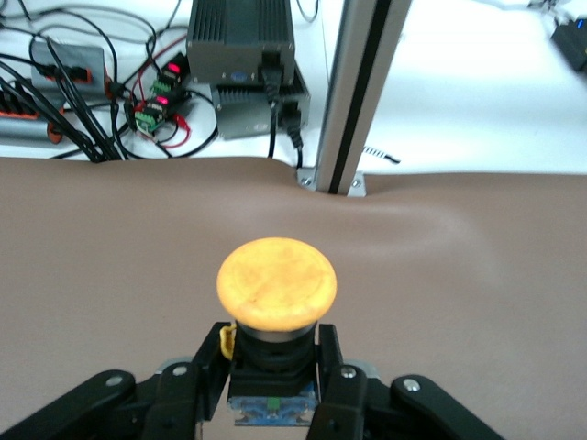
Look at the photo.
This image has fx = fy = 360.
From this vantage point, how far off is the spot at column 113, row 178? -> 40.7 cm
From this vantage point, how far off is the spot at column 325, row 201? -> 40.3 cm
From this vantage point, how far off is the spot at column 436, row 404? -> 9.9 cm
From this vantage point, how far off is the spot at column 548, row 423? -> 31.0 cm
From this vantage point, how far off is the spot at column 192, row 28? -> 38.3 cm
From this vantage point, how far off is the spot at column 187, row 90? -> 49.7 cm
